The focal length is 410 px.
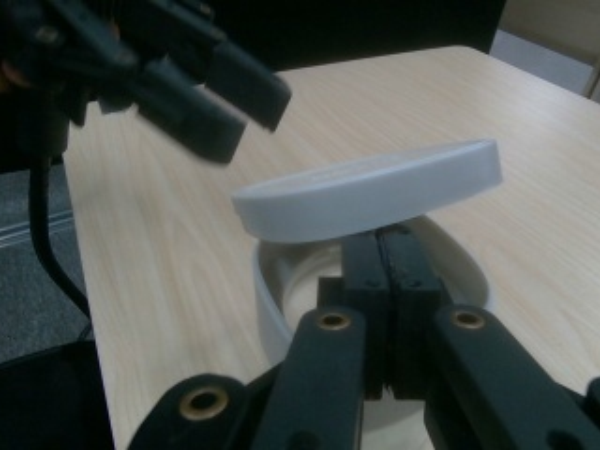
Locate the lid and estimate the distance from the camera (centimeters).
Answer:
(372, 188), 10.0 centimeters

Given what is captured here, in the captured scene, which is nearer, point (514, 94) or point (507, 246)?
point (507, 246)

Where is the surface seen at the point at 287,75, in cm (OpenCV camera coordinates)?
(-1.5, -19.1, 52.4)

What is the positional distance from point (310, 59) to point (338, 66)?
0.572m

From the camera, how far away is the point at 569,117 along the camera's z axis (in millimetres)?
453

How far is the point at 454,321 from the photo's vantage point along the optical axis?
6.8cm

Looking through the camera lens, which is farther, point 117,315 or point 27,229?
point 27,229

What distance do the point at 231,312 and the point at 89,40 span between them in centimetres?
16.0

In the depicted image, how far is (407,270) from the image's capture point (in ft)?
0.272

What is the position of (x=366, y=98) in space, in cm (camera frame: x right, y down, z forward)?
(8.0, -15.0, 47.9)

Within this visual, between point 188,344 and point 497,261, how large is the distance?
0.213m

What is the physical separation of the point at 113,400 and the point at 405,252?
0.186 meters

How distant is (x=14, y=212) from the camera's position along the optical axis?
1.244 m

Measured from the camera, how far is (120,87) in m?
0.152

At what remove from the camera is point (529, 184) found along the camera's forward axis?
352mm

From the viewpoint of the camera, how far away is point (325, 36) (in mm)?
1045

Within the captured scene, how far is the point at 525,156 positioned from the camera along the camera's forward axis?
1.267 ft

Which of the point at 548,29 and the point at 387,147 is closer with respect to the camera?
the point at 387,147
